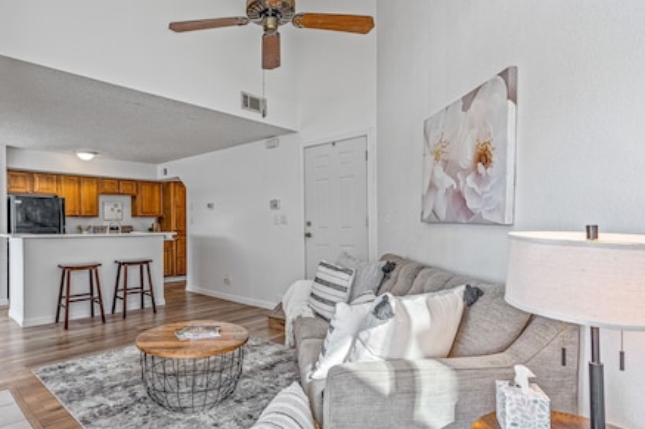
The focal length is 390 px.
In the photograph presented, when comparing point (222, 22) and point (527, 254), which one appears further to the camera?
point (222, 22)

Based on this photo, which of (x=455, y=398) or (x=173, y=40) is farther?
(x=173, y=40)

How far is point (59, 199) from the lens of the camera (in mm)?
5468

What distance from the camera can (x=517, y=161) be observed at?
1.96 metres

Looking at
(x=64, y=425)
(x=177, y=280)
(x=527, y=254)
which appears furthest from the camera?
(x=177, y=280)

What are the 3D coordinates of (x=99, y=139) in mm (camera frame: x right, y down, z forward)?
(-2944, -990, 4834)

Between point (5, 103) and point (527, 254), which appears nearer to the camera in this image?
point (527, 254)

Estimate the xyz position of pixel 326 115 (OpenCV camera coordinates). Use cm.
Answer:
(1, -110, 448)

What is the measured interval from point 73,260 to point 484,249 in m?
4.27

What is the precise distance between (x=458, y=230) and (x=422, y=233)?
534 mm

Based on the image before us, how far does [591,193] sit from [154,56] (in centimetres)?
322

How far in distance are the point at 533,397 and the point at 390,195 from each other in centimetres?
262

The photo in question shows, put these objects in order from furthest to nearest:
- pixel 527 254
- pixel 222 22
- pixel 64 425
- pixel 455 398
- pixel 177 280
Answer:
pixel 177 280 > pixel 222 22 > pixel 64 425 > pixel 455 398 > pixel 527 254

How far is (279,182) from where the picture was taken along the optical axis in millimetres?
4990

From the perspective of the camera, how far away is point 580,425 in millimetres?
1248

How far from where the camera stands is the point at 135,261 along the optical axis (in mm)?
4632

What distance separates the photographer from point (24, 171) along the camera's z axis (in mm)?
5385

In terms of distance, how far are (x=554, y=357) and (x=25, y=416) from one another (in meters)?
2.72

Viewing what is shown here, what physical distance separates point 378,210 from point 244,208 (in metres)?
2.17

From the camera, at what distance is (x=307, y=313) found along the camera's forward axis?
3.07 metres

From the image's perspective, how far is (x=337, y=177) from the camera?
4.41 metres

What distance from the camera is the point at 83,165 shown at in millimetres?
5918

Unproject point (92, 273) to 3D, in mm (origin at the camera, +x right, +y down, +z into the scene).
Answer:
(-2691, 689, 4219)
